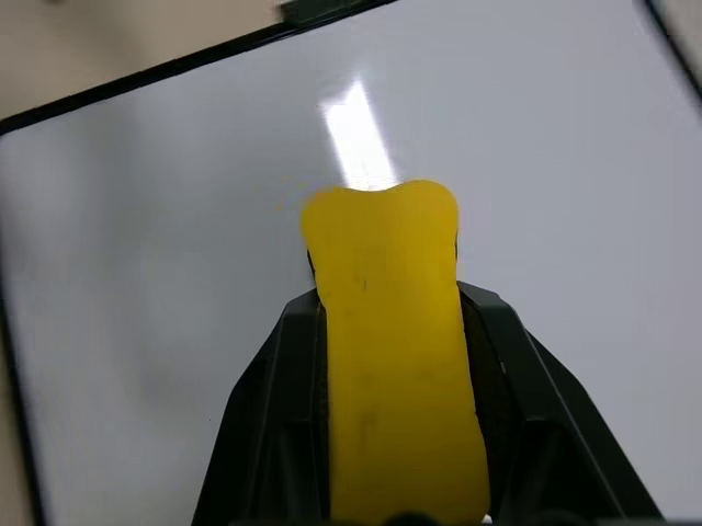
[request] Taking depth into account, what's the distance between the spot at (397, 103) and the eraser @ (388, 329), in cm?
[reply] Approximately 7.4 centimeters.
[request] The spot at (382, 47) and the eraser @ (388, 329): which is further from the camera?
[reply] That would be the spot at (382, 47).
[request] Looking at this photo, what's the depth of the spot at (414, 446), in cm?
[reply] 7.0 centimeters or so.
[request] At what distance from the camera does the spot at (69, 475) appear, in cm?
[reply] Approximately 10.8 centimeters.
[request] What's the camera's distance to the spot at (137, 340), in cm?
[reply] Approximately 11.3 centimeters.
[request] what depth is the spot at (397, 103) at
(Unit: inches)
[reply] That's 4.9 inches.
